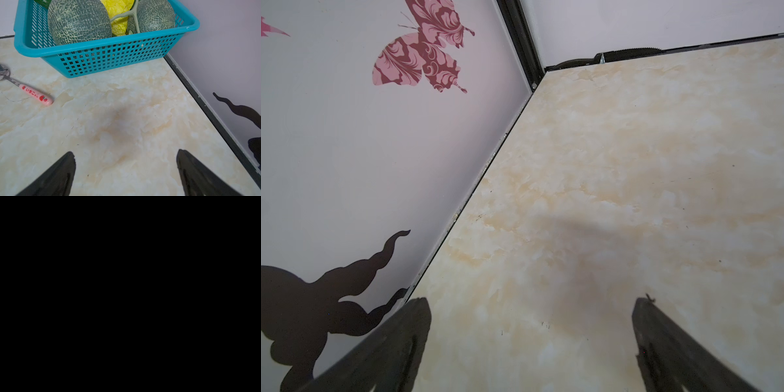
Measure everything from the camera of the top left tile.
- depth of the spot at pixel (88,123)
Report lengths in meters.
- 0.219 meters
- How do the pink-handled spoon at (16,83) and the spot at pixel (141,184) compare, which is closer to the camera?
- The spot at pixel (141,184)
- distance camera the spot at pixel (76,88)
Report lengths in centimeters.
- 25.1 centimeters
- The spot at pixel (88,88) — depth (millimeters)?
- 256 millimeters
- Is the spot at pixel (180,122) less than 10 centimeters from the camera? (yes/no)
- No
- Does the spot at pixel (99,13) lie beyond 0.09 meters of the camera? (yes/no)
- Yes
